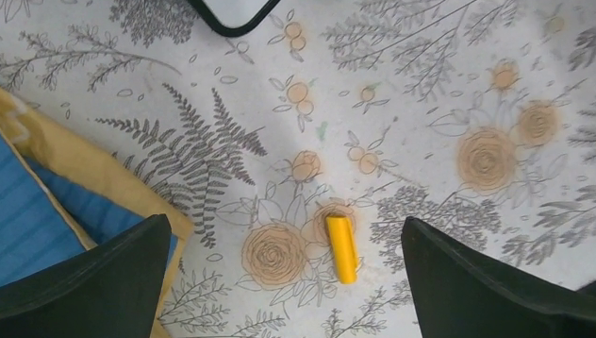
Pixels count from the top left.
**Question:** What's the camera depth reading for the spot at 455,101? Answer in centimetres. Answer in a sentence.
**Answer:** The range from the camera to the spot at 455,101 is 25.5 cm.

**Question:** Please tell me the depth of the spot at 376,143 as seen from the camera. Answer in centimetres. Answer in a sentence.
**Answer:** The spot at 376,143 has a depth from the camera of 25.1 cm.

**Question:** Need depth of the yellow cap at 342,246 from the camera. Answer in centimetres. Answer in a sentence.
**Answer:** From the lens, the yellow cap at 342,246 is about 24.1 cm away.

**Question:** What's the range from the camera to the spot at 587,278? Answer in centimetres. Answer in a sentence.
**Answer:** The distance between the camera and the spot at 587,278 comes out to 27.3 cm.

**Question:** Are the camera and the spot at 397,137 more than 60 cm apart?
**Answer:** No.

